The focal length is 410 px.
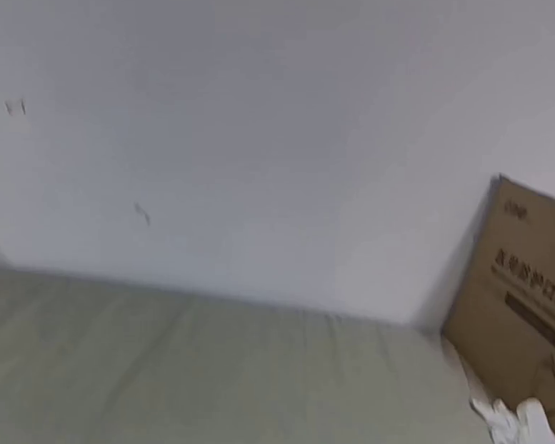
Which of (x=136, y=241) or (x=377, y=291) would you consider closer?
(x=136, y=241)

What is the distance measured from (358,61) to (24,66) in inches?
30.18

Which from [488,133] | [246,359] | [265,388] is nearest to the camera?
[265,388]

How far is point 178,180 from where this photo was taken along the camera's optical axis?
92.9 cm

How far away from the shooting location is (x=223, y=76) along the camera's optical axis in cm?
89.2

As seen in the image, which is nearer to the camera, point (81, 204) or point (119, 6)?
point (119, 6)

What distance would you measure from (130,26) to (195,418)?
32.10 inches

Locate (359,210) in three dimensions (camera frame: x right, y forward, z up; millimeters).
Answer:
(210, 1041, 33)

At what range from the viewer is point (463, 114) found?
3.369 ft

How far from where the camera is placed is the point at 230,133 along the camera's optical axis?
0.928 m

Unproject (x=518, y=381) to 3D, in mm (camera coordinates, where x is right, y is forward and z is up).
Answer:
(610, 845, -342)

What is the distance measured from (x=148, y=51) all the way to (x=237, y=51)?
0.195 metres

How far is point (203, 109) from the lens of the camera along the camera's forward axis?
2.954 ft

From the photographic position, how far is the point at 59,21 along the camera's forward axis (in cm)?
77.5

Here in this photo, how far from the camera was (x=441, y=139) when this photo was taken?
1033 millimetres

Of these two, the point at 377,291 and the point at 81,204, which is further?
the point at 377,291

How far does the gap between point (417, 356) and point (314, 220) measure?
0.431m

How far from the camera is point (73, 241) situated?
90.8cm

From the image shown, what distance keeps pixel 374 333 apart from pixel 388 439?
41.8 centimetres

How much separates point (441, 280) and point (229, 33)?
2.846 feet

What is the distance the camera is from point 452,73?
993 millimetres

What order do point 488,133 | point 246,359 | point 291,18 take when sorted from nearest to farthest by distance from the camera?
1. point 246,359
2. point 291,18
3. point 488,133

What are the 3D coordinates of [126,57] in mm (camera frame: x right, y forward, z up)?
(-313, 834, 384)
